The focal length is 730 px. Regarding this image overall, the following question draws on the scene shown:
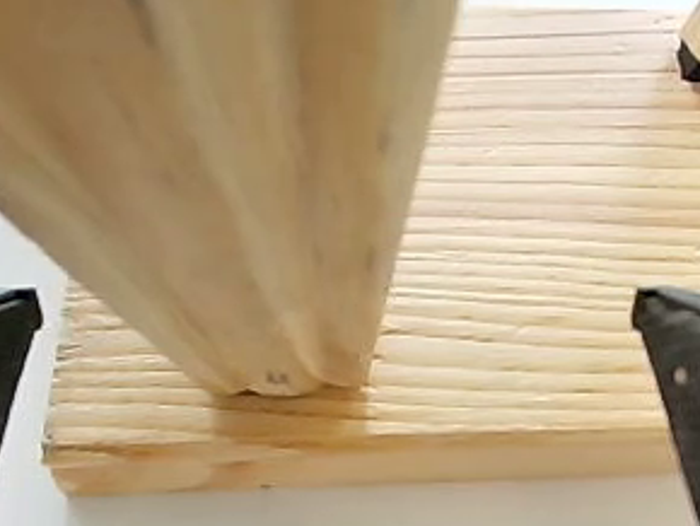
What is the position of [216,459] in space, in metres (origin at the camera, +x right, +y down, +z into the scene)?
(-0.027, 0.039, 0.147)

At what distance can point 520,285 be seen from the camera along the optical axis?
0.535ft

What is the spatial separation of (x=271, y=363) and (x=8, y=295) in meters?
0.045

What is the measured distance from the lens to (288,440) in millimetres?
145

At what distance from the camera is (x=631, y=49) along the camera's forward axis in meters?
0.200

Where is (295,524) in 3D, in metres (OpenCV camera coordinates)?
(-0.012, 0.058, 0.161)

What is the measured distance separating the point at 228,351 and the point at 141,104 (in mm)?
65

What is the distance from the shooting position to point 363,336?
12.3cm

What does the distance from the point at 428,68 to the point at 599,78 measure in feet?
0.481

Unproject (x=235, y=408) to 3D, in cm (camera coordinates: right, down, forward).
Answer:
(-2.3, 2.9, 14.7)

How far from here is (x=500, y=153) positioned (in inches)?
7.14

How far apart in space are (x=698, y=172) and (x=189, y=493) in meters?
0.144

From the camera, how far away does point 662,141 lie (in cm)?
18.5

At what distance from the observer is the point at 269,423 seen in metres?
0.146

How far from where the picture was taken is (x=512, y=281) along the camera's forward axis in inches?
6.44

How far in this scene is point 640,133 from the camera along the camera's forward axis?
18.6 cm
